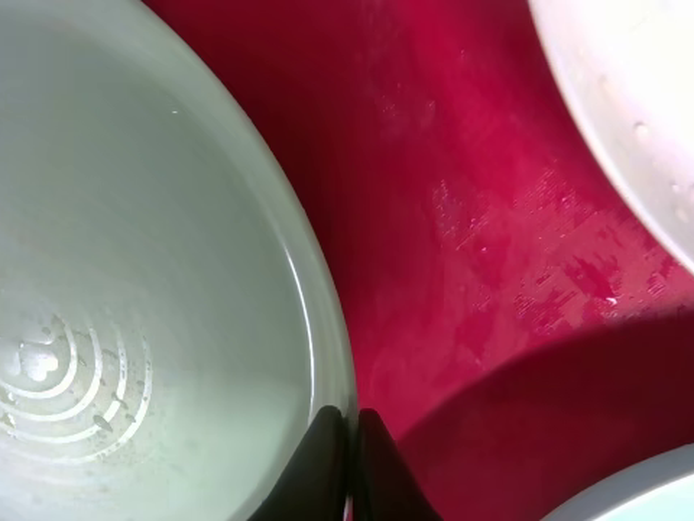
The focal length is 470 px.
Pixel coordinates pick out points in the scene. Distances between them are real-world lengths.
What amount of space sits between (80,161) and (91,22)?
2.9cm

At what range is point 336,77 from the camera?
92 millimetres

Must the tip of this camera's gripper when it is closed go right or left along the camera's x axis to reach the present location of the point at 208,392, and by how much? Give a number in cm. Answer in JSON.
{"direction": "left", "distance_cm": 3.4}

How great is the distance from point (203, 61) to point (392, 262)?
2.24 inches

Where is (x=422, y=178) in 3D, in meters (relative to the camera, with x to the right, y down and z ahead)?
(0.015, -0.016, 0.094)

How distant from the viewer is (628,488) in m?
0.099

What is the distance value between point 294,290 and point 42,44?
0.243 feet

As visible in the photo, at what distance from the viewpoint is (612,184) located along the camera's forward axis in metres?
0.088

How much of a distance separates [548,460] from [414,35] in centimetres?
9.5

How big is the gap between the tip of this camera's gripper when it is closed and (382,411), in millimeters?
18

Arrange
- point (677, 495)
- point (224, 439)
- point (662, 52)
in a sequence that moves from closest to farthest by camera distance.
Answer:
point (662, 52) < point (677, 495) < point (224, 439)

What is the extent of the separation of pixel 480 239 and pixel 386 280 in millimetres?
21

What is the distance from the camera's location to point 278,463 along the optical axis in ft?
0.388

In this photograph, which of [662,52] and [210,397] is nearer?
[662,52]

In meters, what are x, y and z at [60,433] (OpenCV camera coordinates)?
(-0.078, 0.047, 0.126)

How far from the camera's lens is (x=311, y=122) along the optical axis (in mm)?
95

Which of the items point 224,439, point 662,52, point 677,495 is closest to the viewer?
point 662,52

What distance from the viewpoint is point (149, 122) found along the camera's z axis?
0.099 m

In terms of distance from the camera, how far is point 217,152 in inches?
3.87

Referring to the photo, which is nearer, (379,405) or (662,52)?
(662,52)

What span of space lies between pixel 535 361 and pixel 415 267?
0.107 feet

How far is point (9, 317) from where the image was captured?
4.69 inches

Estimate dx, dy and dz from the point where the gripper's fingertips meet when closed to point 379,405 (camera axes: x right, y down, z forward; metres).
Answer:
(0.008, 0.000, 0.015)

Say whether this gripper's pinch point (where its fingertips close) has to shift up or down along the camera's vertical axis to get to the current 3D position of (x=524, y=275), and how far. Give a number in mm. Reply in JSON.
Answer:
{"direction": "up", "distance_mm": 31}

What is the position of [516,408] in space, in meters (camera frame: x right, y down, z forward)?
(0.038, 0.033, 0.104)

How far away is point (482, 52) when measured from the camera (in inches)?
3.38
